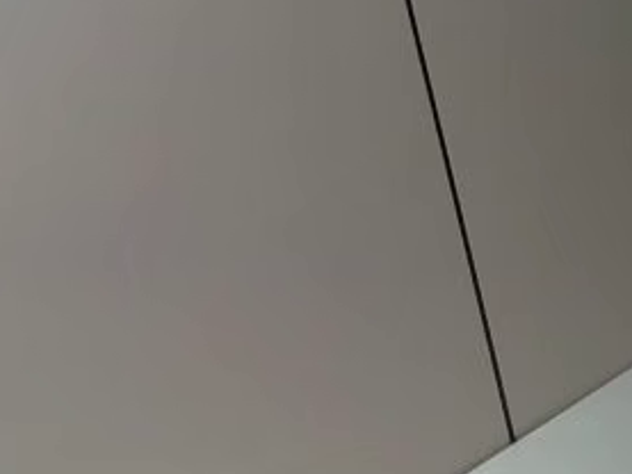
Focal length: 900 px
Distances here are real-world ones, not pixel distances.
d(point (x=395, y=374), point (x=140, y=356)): 17.3 cm.
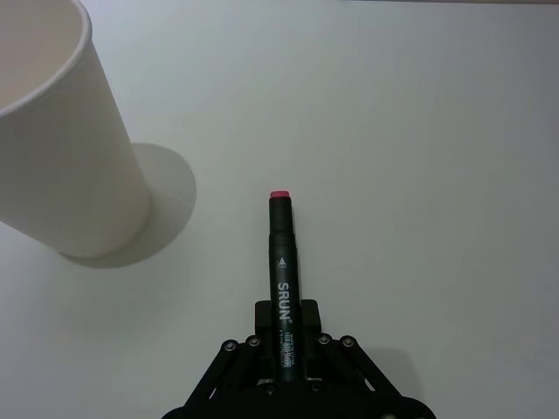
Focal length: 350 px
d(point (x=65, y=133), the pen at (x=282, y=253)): 10.7 cm.
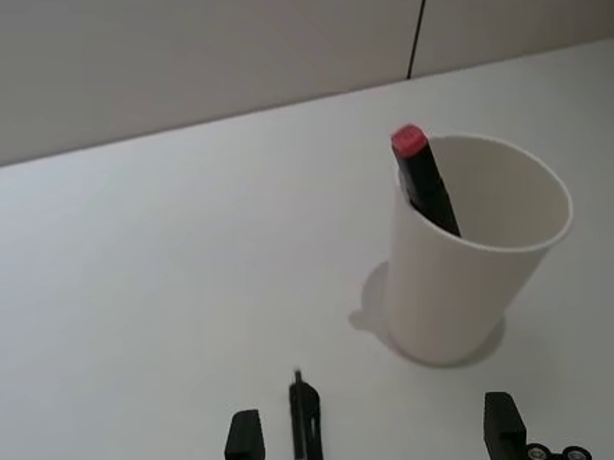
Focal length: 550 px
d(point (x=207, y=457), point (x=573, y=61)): 58.5 cm.
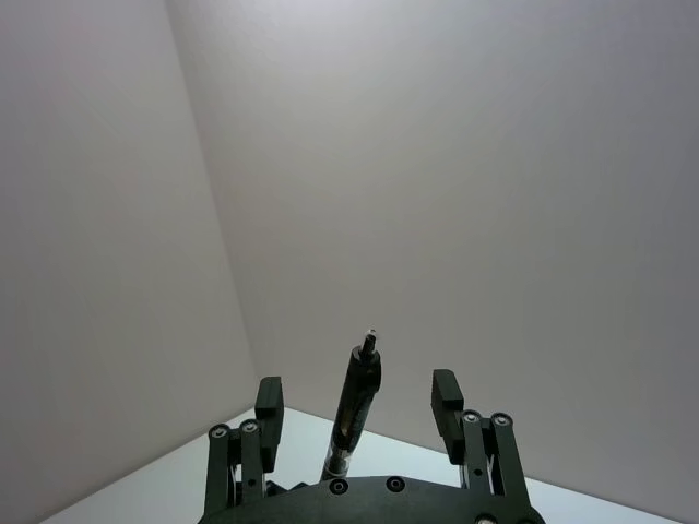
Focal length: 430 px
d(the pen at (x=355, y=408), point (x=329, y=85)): 57.1 cm.
